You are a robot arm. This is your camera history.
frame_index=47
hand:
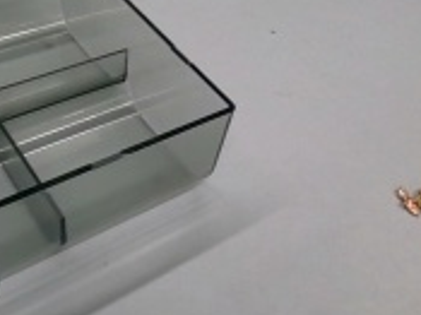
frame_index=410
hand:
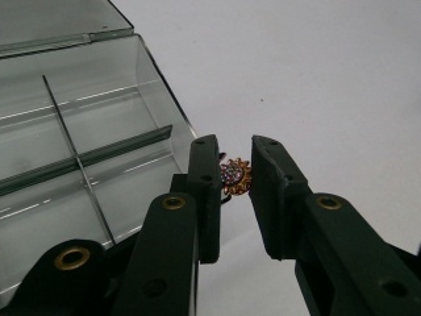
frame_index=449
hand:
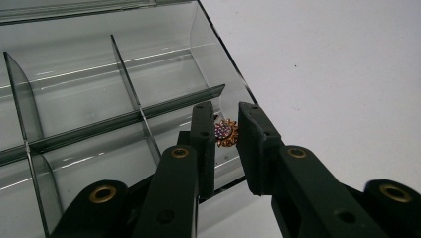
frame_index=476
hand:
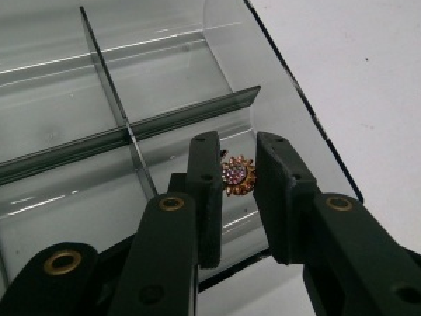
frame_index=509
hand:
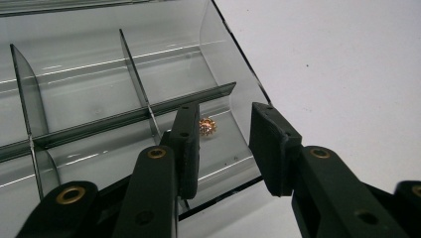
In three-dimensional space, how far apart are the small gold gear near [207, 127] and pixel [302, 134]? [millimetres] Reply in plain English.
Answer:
About 79 millimetres apart.
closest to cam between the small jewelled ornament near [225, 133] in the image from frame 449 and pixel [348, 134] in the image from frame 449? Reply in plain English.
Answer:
Going with the small jewelled ornament near [225, 133] in the image from frame 449.
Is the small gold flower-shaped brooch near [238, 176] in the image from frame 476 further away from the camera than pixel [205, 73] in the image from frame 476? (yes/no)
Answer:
no
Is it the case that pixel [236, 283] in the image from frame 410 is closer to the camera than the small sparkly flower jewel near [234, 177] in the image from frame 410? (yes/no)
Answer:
no
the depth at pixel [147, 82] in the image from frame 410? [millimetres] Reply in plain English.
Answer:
Close to 196 millimetres.
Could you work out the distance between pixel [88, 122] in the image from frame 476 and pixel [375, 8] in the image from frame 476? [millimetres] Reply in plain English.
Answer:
It's about 201 millimetres.
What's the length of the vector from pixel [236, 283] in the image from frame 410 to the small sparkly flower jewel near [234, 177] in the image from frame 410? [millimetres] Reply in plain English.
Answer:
I'd say 102 millimetres.
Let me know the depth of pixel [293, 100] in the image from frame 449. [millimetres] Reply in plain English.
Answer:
The depth is 194 millimetres.
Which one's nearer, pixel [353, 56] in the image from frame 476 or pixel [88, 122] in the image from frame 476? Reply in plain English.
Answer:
Closer: pixel [88, 122] in the image from frame 476
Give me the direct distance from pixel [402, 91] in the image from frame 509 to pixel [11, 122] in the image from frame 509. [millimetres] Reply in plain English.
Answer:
roughly 339 millimetres
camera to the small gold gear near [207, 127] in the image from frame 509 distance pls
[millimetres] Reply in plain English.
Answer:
About 151 millimetres from the camera.
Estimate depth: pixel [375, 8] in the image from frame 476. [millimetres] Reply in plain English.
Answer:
It's about 206 millimetres away.
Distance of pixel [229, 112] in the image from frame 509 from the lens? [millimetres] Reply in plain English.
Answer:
About 164 millimetres from the camera.
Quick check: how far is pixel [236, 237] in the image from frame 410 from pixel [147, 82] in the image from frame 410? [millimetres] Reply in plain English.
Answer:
Looks like 121 millimetres.
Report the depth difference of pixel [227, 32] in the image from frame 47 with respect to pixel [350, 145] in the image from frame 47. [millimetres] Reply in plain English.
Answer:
The gap is 39 millimetres.
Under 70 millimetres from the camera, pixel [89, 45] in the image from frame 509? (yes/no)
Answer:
no
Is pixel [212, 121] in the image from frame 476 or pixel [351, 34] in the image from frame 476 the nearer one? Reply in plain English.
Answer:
Pixel [212, 121] in the image from frame 476, by the look of it.
